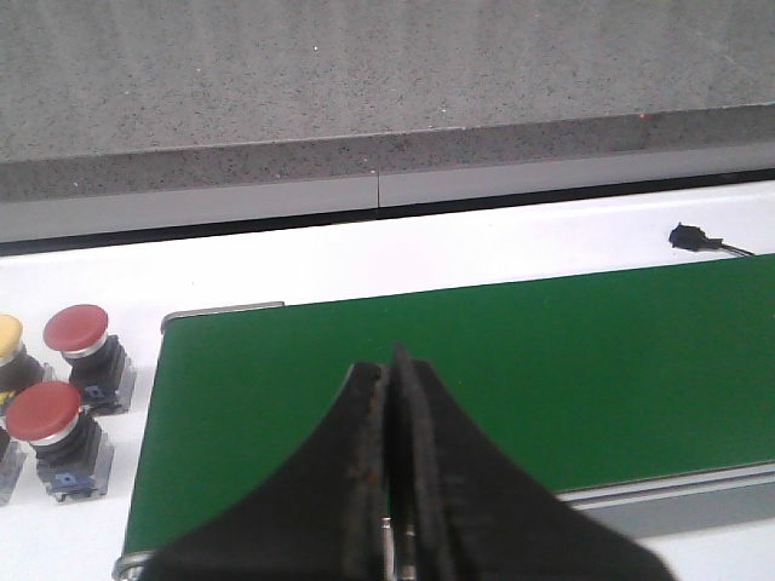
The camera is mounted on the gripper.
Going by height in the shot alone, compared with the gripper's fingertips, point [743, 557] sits lower.
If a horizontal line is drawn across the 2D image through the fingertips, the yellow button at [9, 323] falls above it.
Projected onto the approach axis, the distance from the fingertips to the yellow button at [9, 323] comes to 25.0 centimeters.
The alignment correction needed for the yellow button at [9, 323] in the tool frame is 23.6 centimeters left and 9.6 centimeters down.
